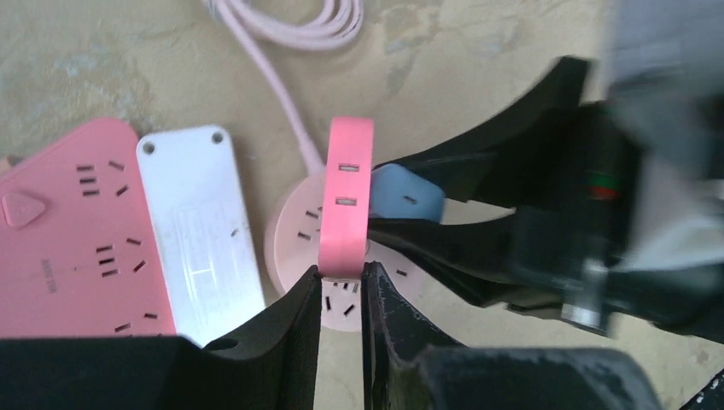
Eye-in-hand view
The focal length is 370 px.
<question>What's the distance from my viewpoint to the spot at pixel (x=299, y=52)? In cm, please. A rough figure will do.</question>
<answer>25 cm from the camera.</answer>
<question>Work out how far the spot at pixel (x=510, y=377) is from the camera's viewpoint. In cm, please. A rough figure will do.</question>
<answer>I'd estimate 3 cm.</answer>
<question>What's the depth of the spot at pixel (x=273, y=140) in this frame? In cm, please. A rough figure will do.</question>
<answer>24 cm from the camera.</answer>
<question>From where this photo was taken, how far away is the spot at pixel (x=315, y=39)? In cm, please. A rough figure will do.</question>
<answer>About 25 cm.</answer>
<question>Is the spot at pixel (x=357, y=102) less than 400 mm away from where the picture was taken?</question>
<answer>Yep.</answer>
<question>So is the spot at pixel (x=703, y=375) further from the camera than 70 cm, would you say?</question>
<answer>Nope.</answer>
